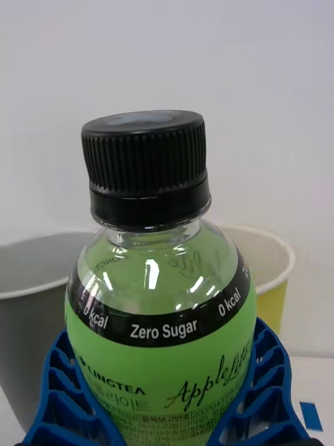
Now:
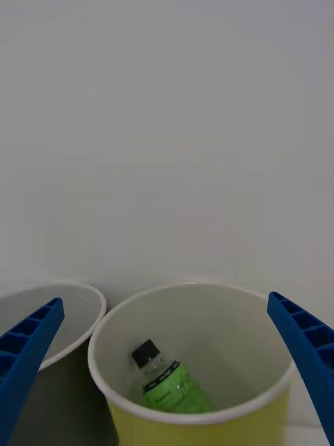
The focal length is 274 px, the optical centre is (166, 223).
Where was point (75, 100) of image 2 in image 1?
[90, 47]
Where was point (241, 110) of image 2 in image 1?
[245, 56]
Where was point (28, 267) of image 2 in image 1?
[42, 212]
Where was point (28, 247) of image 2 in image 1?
[42, 193]
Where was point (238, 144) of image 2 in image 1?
[241, 89]
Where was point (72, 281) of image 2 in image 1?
[83, 225]
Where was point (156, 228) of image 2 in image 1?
hidden
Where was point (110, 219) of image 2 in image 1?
hidden
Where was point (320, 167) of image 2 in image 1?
[314, 110]
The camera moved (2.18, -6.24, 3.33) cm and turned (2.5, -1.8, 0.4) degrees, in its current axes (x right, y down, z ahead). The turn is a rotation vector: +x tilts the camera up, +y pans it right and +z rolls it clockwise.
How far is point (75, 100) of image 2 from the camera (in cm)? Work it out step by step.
In image 1: (90, 47)
Lens distortion: small
Corrected for the turn = (90, 47) rotated by (-2.5, 1.8, -0.4) degrees = (100, 65)
Shift in y = 65 - 100 = -35 px
Pixels from centre = 65 - 223 = -158 px
Depth = (focal length * move down - pixels from centre * move ahead) / shift = (274 * (-6.24) - (-158) * 3.33) / (-35) = (-1709.76 - (-526.14)) / (-35) = -1183.62 / (-35) = 33.8 cm
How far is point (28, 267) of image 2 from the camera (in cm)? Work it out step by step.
In image 1: (42, 212)
Lens distortion: small
Corrected for the turn = (42, 212) rotated by (-2.5, 1.8, -0.4) degrees = (52, 225)
Shift in y = 225 - 267 = -42 px
Pixels from centre = 225 - 223 = 2 px
Depth = (focal length * move down - pixels from centre * move ahead) / shift = (274 * (-6.24) - 2 * 3.33) / (-42) = (-1709.76 - 6.66) / (-42) = -1716.42 / (-42) = 40.9 cm
